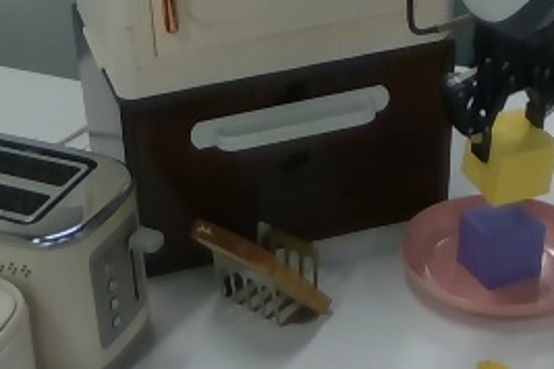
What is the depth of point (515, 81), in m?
1.132
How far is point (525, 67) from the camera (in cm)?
113.8
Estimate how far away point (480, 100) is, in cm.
116.1
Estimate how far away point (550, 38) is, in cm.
109.2
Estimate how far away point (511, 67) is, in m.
1.131
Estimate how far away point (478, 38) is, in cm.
111.4
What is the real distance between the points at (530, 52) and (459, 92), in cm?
6.9
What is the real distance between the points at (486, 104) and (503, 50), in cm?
7.1
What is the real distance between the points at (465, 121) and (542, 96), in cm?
7.9
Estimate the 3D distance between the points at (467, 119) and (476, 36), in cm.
7.8
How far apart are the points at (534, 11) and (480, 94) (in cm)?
26.1
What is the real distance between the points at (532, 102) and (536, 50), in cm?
11.1
